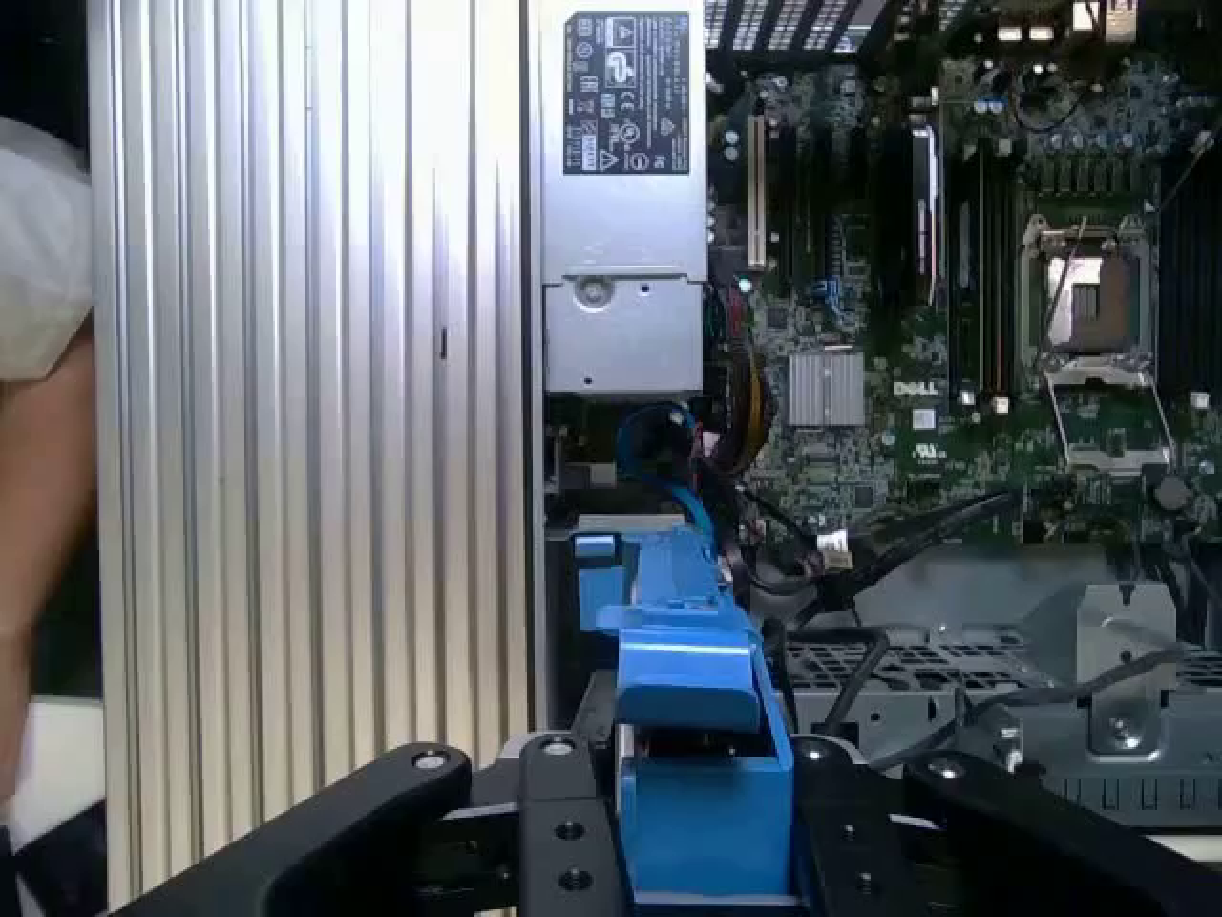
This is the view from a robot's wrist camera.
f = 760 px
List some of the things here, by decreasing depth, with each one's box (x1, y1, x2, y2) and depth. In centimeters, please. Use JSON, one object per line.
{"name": "black cable", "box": [1151, 550, 1205, 644], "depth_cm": 44.5}
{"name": "black cable", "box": [745, 564, 815, 598], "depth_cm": 44.4}
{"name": "black cable", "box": [1052, 504, 1144, 581], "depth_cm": 44.2}
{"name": "green computer motherboard", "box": [741, 61, 1222, 541], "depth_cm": 44.2}
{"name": "black cable", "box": [762, 617, 802, 734], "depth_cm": 39.0}
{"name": "blue cable", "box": [615, 403, 714, 544], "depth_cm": 37.2}
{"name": "black cable", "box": [871, 646, 1184, 770], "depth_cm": 33.9}
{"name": "black cable", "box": [850, 489, 1022, 594], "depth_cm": 30.5}
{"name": "black cable", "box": [792, 573, 861, 629], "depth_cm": 27.6}

